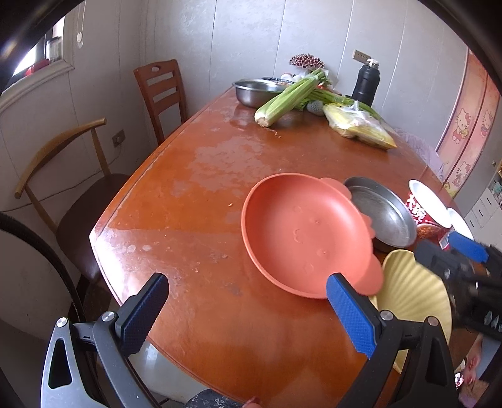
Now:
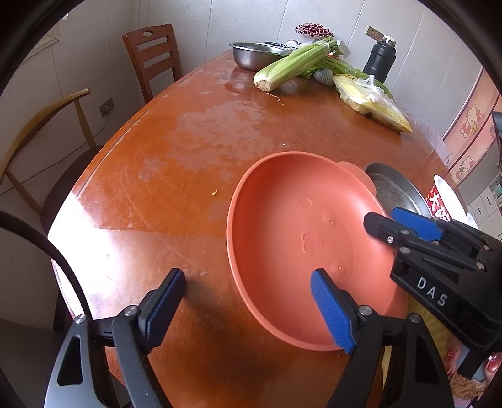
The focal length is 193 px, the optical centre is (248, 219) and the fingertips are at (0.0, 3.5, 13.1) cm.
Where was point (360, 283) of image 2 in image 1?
[340, 261]
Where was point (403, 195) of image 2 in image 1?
[384, 201]
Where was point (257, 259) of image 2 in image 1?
[262, 244]
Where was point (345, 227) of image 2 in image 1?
[328, 224]
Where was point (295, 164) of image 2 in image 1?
[287, 182]
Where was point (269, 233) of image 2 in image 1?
[270, 229]
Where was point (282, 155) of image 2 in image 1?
[277, 176]
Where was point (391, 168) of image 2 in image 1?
[370, 180]
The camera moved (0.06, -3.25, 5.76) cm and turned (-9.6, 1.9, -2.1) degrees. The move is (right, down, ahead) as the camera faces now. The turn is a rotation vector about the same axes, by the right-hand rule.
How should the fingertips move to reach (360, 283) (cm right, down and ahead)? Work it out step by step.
In image 1: (340, 261)
Lens distortion: too large to triangulate
Depth by eye ≈ 12.6 cm
Right of the camera ≈ 8.6 cm
Down from the camera ≈ 5.0 cm
From the fingertips = (right, down, depth) − fingertips = (8.6, 5.0, 12.6) − (0.0, 3.5, 13.1) = (8.6, 1.5, -0.5) cm
Would the fingertips close on that exact spot? no
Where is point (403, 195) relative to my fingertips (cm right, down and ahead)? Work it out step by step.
In image 1: (384, 201)
Lens distortion: too large to triangulate
Depth by eye ≈ 20.6 cm
Right of the camera ≈ 21.9 cm
Down from the camera ≈ -3.4 cm
From the fingertips = (right, down, depth) − fingertips = (21.9, -3.4, 20.6) − (0.0, 3.5, 13.1) = (21.9, -6.9, 7.5) cm
Would the fingertips close on that exact spot? no
